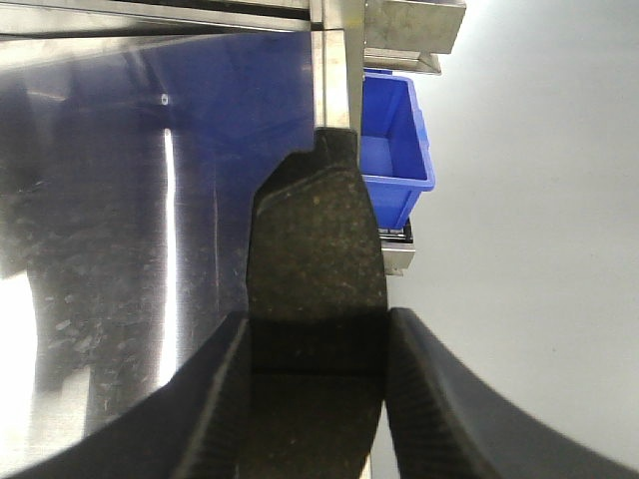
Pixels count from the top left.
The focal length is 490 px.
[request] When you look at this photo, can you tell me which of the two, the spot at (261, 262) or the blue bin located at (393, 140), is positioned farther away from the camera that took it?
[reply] The blue bin located at (393, 140) is the farther one.
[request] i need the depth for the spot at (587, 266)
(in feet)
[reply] 4.5 ft from the camera.
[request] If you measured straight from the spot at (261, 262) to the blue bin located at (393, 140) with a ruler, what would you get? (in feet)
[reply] It comes to 4.3 ft.
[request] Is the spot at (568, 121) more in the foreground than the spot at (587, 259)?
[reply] no
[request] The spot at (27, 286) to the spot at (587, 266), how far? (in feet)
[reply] I get 4.5 ft.
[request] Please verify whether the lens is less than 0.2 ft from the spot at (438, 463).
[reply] no
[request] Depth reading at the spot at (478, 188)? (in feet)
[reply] Roughly 5.0 ft from the viewpoint.
